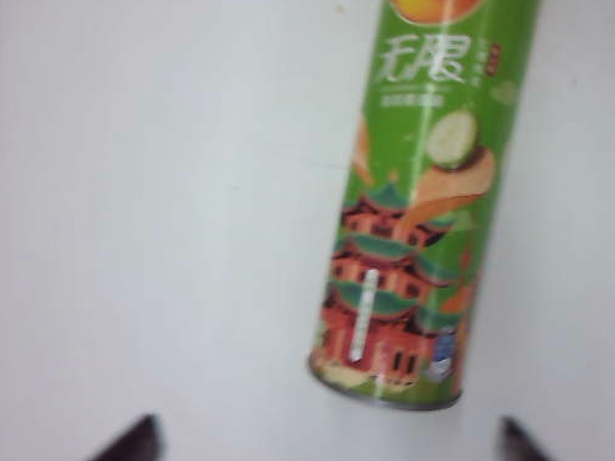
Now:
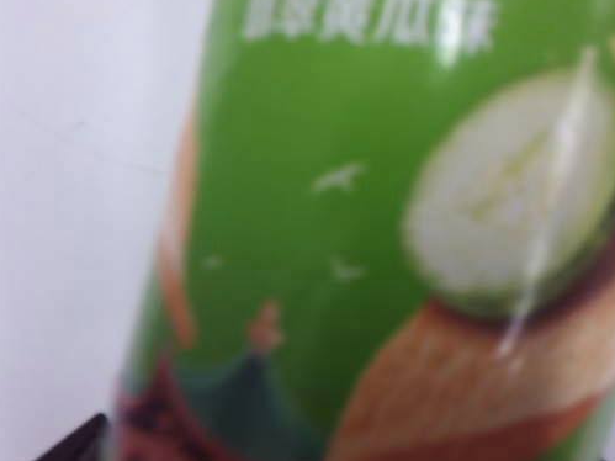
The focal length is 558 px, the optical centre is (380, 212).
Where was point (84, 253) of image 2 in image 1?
[283, 198]
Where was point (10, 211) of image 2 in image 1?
[253, 182]
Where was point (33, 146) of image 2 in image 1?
[264, 155]
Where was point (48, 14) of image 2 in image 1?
[272, 102]
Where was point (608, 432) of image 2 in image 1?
[506, 265]
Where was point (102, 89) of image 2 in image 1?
[293, 130]
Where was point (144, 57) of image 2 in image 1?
[310, 117]
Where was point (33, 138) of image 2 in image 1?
[264, 152]
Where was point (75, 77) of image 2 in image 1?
[282, 126]
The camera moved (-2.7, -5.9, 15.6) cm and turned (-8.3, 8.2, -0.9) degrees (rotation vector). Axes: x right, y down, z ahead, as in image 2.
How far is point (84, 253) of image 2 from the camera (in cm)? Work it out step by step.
In image 1: (283, 198)
Lens distortion: small
Corrected for the turn = (283, 198) rotated by (8.3, -8.2, 0.9) degrees = (197, 112)
Shift in y = 112 - 253 = -141 px
Pixels from centre = 112 - 212 = -100 px
Depth = (focal length * move down - pixels from centre * move ahead) / shift = (558 * (-5.9) - (-100) * 15.6) / (-141) = (-3292.2 - (-1560)) / (-141) = -1732.2 / (-141) = 12.3 cm
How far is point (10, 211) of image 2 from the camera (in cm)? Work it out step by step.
In image 1: (253, 182)
Lens distortion: small
Corrected for the turn = (253, 182) rotated by (8.3, -8.2, 0.9) degrees = (163, 94)
Shift in x = 163 - 10 = 153 px
Pixels from centre = 163 - 380 = -217 px
Depth = (focal length * move right - pixels from centre * move ahead) / shift = (558 * (-2.7) - (-217) * 15.6) / 153 = (-1506.6 - (-3385.2)) / 153 = 1878.6 / 153 = 12.3 cm
